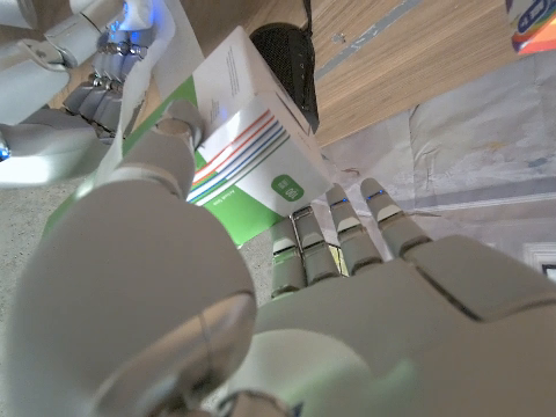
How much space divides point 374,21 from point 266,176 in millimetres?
267

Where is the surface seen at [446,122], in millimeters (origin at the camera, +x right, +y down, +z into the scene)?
(314, -147, 470)

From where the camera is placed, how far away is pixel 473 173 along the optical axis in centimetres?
43.3

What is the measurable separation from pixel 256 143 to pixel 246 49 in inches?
1.55

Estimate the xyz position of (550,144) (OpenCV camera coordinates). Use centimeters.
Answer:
(39.4, -8.5, 35.7)

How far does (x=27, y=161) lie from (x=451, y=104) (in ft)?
1.922

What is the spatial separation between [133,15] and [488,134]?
1.667ft

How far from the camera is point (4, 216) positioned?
581 millimetres

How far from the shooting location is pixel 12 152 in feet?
0.621

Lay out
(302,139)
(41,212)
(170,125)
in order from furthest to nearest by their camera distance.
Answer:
1. (41,212)
2. (302,139)
3. (170,125)

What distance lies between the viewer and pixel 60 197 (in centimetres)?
63.6

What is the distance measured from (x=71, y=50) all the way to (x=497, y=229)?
560mm

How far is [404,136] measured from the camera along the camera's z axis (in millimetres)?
533

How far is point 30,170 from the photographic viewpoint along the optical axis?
0.202 meters

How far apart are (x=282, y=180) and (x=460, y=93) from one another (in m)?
0.491

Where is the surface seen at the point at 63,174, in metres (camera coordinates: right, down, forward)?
(-0.175, -0.025, 0.220)

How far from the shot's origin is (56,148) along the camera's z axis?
0.207 metres

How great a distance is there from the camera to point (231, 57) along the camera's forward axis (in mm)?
119

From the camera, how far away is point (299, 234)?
14.6 cm

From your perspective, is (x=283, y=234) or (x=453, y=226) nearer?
(x=283, y=234)

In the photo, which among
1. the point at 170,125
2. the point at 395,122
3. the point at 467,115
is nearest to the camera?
the point at 170,125

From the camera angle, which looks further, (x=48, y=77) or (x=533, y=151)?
(x=533, y=151)

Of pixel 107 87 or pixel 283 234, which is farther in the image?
pixel 107 87
